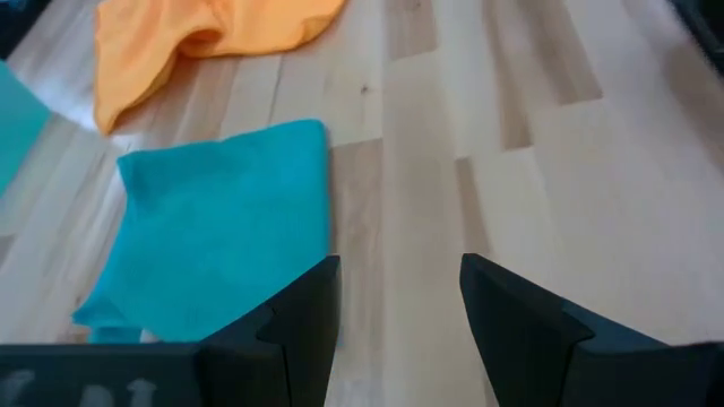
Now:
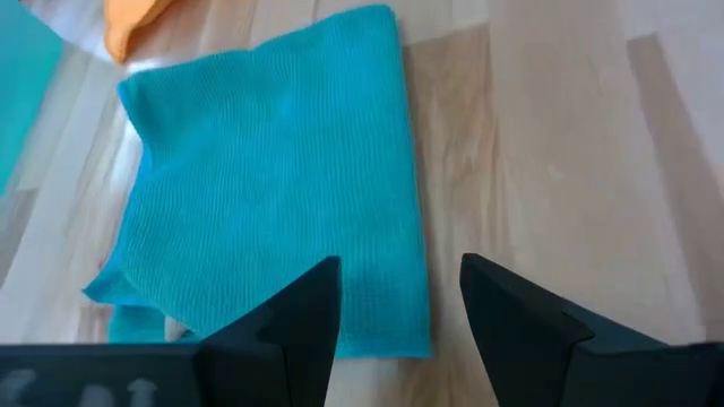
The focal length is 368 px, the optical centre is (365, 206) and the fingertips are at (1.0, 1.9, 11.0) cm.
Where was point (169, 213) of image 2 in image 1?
[151, 254]
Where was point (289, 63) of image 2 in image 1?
[249, 153]
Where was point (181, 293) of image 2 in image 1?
[160, 312]
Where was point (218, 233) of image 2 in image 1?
[188, 272]
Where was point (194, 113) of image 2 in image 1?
[174, 184]
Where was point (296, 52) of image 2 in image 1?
[255, 146]
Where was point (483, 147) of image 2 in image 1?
[372, 219]
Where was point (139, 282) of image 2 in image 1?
[124, 304]
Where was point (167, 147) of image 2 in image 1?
[151, 206]
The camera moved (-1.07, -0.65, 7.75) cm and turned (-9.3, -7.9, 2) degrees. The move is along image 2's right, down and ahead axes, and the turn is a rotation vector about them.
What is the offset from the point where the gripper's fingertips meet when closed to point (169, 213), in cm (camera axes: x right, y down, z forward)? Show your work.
Same point in image 1: (151, 254)
Lens distortion: small
Corrected for the turn = (151, 254) rotated by (9.3, 7.9, -2) degrees = (216, 199)
Parallax in x = 216 - 169 = 47 px
Pixels from centre = 216 - 365 = -149 px
Depth = (focal length · move right - pixels from centre · move ahead) / parallax = (368 · (-1.07) - (-149) · 7.75) / 47 = (-393.76 - (-1154.75)) / 47 = 760.99 / 47 = 16.2 cm
Right of the camera = (x - centre x) · depth / focal length = (169 - 365) · 16.2 / 368 = -8.6 cm
Down from the camera = (y - centre y) · depth / focal length = (213 - 206) · 16.2 / 368 = 0.3 cm
From the fingertips = (right, down, depth) - fingertips = (-8.6, 0.3, 16.2) - (1.0, 1.9, 11.0) = (-9.6, -1.6, 5.2) cm
Between the fingers? no
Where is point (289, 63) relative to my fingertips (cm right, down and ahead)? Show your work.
Same point in image 1: (249, 153)
Lens distortion: small
Corrected for the turn = (249, 153) rotated by (9.3, 7.9, -2) degrees = (297, 96)
Parallax in y = 96 - 63 = 33 px
Pixels from centre = 96 - 206 = -110 px
Depth = (focal length · move down - pixels from centre · move ahead) / parallax = (368 · (-0.65) - (-110) · 7.75) / 33 = (-239.2 - (-852.5)) / 33 = 613.3 / 33 = 18.6 cm
Right of the camera = (x - centre x) · depth / focal length = (289 - 365) · 18.6 / 368 = -3.8 cm
Down from the camera = (y - centre y) · depth / focal length = (63 - 206) · 18.6 / 368 = -7.2 cm
From the fingertips = (right, down, depth) - fingertips = (-3.8, -7.2, 18.6) - (1.0, 1.9, 11.0) = (-4.8, -9.1, 7.6) cm
Between the fingers? no
